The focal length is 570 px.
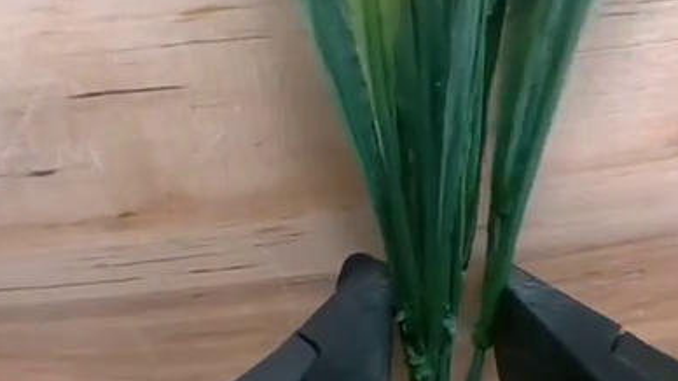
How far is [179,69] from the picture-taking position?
0.102 meters

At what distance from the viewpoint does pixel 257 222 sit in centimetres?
10.5

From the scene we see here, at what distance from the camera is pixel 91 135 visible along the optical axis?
10.4 centimetres

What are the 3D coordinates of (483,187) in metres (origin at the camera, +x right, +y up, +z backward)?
(0.026, 0.001, -0.101)

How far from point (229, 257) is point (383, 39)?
0.048 meters

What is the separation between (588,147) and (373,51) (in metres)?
0.044

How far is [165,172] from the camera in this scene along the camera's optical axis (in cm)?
10.4

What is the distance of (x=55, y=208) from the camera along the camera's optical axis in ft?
0.347

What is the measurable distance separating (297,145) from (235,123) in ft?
0.039

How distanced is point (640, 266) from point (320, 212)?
0.204ft

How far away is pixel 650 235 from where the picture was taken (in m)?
0.103

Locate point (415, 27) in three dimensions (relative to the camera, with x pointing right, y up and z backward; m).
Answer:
(0.013, 0.028, -0.095)

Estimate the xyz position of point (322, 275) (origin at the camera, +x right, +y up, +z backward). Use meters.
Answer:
(-0.003, -0.016, -0.106)

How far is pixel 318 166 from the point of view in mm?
103

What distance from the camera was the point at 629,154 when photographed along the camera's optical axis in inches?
3.98

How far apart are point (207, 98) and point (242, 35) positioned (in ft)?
0.041

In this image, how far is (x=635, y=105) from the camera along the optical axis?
100 mm

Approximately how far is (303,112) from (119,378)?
0.060 m
